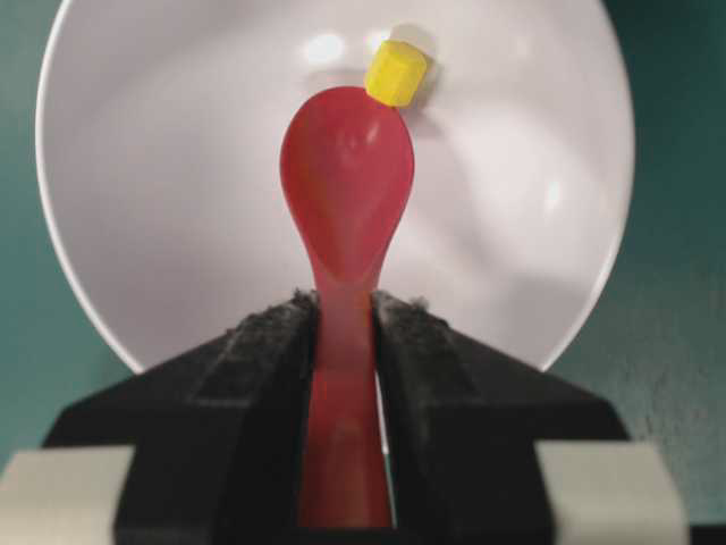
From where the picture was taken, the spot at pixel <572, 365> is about 0.247 m away.
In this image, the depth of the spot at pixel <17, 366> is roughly 0.287 m.
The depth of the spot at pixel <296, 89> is 0.228 m.
